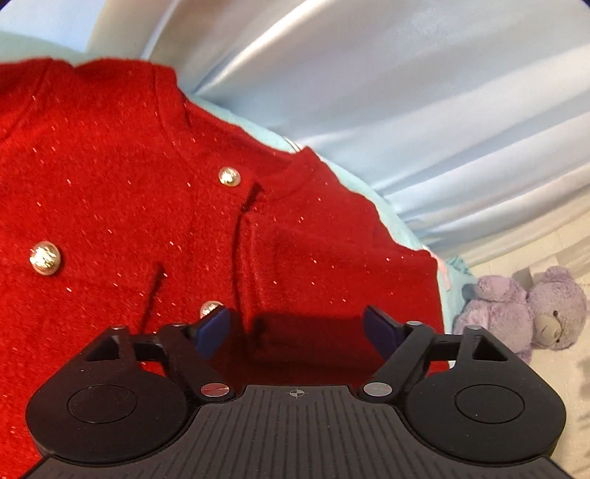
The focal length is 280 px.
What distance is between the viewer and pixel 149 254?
127 mm

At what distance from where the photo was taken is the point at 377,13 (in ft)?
0.575

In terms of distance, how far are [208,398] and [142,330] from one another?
2.88 inches

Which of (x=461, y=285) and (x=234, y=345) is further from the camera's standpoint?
(x=461, y=285)

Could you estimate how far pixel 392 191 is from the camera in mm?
449

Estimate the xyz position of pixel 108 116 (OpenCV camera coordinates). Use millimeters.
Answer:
(-114, -78, 129)

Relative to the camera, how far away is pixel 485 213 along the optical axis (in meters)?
0.467

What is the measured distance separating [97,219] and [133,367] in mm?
85

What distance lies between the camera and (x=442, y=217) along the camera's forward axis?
50.3 centimetres

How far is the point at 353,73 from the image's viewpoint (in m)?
0.252

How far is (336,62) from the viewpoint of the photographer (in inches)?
9.33

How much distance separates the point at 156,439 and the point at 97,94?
190 mm

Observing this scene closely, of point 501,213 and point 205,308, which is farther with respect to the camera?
point 501,213

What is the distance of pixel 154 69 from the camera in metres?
0.159

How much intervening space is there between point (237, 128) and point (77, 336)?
189 millimetres

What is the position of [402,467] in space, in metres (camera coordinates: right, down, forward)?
(0.020, 0.042, 0.035)

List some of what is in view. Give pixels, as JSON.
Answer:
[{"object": "gold button", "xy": [210, 308]}]

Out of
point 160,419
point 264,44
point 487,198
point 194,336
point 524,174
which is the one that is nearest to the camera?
point 160,419
